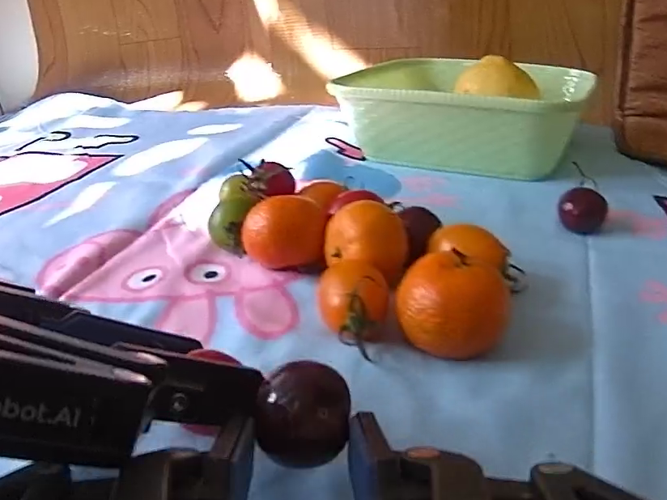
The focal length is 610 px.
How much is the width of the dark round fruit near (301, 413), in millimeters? It measures about 21 millimeters.
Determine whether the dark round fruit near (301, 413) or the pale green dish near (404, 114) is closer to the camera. The dark round fruit is closer.
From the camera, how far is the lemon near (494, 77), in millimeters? It's about 393 millimeters away.
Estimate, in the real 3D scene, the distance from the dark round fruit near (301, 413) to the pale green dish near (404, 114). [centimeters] Somewhere around 27.1 centimeters.
